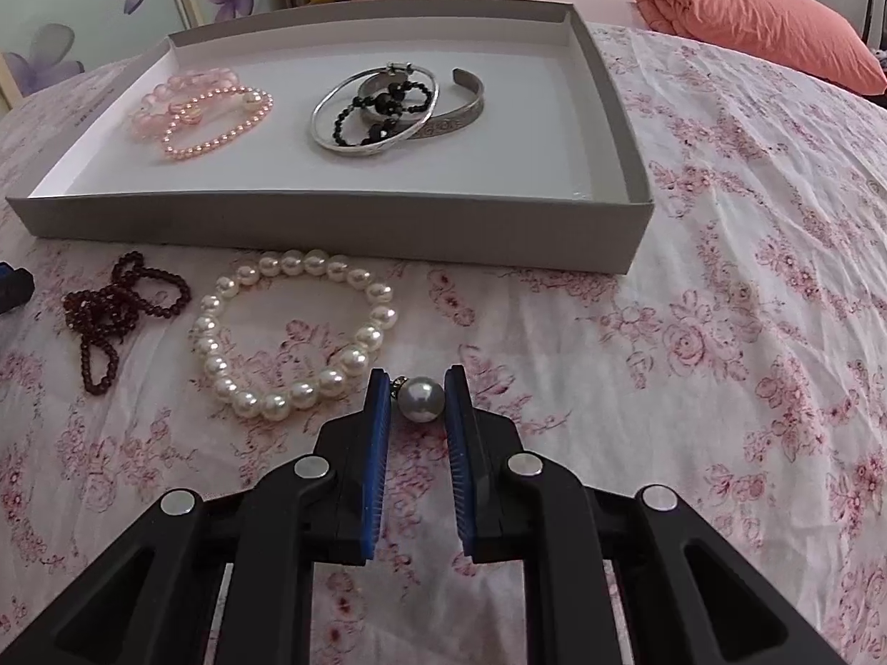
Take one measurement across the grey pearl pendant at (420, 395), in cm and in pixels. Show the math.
Real span: about 1.3 cm
Edges: (420, 377), (420, 423)
Span in pixels = 423 - 377 = 46 px
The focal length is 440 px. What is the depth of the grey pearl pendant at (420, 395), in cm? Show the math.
Distance from the camera = focal length * real span / span in pixels = 440 * 1.3 / 46 = 12.4 cm
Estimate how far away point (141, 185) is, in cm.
21.0
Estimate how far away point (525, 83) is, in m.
0.232
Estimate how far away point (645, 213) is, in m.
0.122
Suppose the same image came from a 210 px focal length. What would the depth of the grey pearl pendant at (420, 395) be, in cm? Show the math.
Distance from the camera = focal length * real span / span in pixels = 210 * 1.3 / 46 = 5.9 cm
